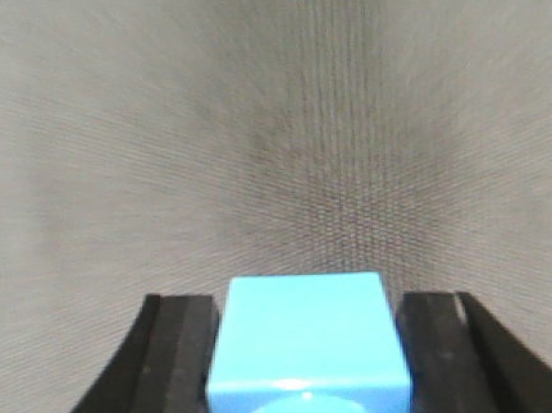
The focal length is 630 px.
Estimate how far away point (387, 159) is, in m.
0.214
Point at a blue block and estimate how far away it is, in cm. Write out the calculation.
Location: (310, 381)
Opposite edges: (210, 375), (410, 387)
Size in pixels = √((410 − 210)² + (387 − 375)²) = 200 px
Physical size ≈ 2.7 cm
Distance = focal length × physical size / size in pixels = 630 × 2.7 / 200 = 8.5 cm
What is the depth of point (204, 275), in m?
0.218
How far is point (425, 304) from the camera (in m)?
0.100
